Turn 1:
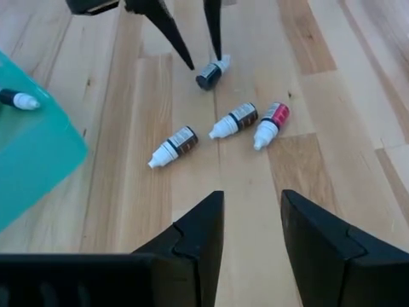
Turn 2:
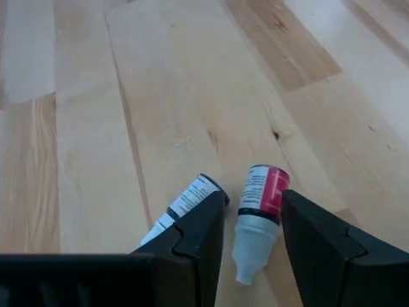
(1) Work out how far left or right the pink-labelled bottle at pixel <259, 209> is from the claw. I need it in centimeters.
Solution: right 0.2
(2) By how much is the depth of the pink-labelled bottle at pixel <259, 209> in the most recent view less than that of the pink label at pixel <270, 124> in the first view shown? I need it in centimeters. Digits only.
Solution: 13.0
